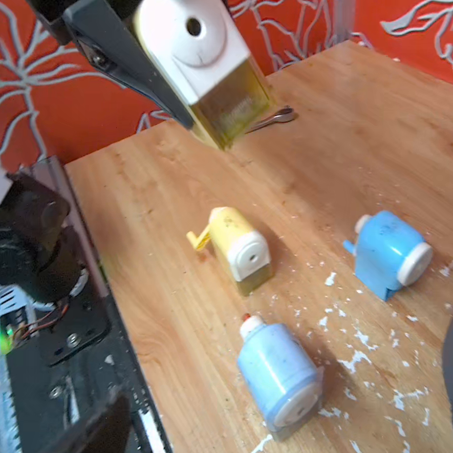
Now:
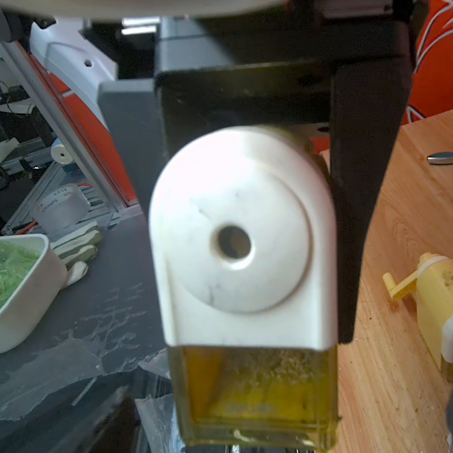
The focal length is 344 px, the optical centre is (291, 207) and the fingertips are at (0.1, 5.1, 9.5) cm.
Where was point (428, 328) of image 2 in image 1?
[224, 263]
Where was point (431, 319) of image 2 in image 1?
[222, 255]
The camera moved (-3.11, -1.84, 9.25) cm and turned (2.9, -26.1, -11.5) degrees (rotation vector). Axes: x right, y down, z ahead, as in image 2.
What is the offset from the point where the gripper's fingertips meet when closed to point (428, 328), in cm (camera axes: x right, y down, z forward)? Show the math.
In image 1: (224, 263)
Lens distortion: small
With the camera's turn undone = (224, 263) rotated by (-2.9, 26.1, 11.5) degrees = (371, 283)
Disparity in x = 371 - 428 = -57 px
Pixels from centre = 371 - 291 = 80 px
Depth = (focal length * move right - pixels from centre * move ahead) / disparity = (344 * (-3.11) - 80 * 9.25) / (-57) = (-1069.84 - 740) / (-57) = -1809.84 / (-57) = 31.8 cm
Right of the camera: about 12.7 cm
Down from the camera: about 10.5 cm
Offset = (right, down, depth) - fingertips = (12.7, 10.5, 31.8) - (0.1, 5.1, 9.5) = (12.6, 5.4, 22.3) cm
Would closing now pinch that exact spot? no
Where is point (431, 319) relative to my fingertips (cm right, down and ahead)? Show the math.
In image 1: (222, 255)
Lens distortion: small
With the camera's turn undone = (222, 255) rotated by (-2.9, 26.1, 11.5) degrees = (370, 275)
Disparity in x = 370 - 431 = -61 px
Pixels from centre = 370 - 291 = 79 px
Depth = (focal length * move right - pixels from centre * move ahead) / disparity = (344 * (-3.11) - 79 * 9.25) / (-61) = (-1069.84 - 730.75) / (-61) = -1800.59 / (-61) = 29.5 cm
Right of the camera: about 12.0 cm
Down from the camera: about 9.0 cm
Offset = (right, down, depth) - fingertips = (12.0, 9.0, 29.5) - (0.1, 5.1, 9.5) = (11.9, 3.9, 20.0) cm
Would closing now pinch that exact spot? no
